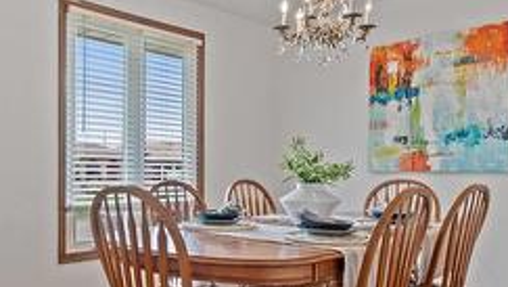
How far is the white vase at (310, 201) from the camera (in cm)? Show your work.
Opposite edges: (280, 202), (340, 198)
Physical span ≈ 29.0 cm
Span in pixels = √((340 - 280)² + (202 - 198)²) = 60 px
Focal length ≈ 530 px
Distance = focal length · physical span / span in pixels = 530 · 29.0 / 60 = 256.2 cm
